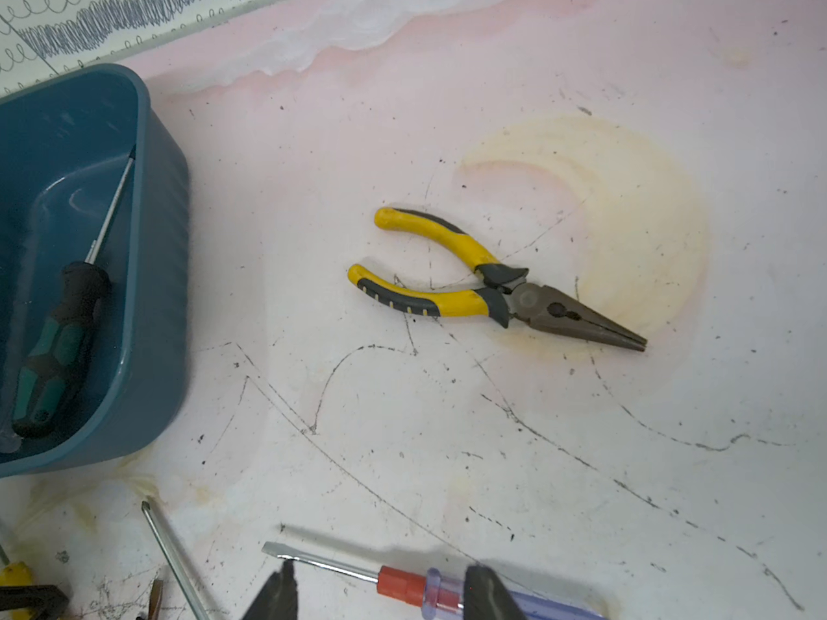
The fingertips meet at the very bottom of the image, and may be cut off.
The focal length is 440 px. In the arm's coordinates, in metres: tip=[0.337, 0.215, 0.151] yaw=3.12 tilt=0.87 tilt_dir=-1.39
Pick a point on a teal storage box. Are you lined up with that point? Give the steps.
Teal storage box: at (28, 167)
Where the gripper would land if lowered vertically: (439, 560)
Gap right in the picture ≈ -0.299 m
Gap up in the picture ≈ 0.253 m
Picture right, in the arm's axes = (cos(yaw), sin(yaw)) = (cos(3.12), sin(3.12)) = (-1.000, 0.022)
Picture up, in the arm's axes = (-sin(yaw), cos(yaw)) = (-0.022, -1.000)
Move = gap right × picture right + gap up × picture up = -0.299 × (-1.000, 0.022) + 0.253 × (-0.022, -1.000) = (0.293, -0.260) m
New position = tip + move = (0.337, 0.215) + (0.293, -0.260) = (0.630, -0.045) m
Length of the move = √(0.293² + (-0.260)²) = 0.392 m
Lined up (within 0.02 m)? 0.392 ≥ 0.02, so no
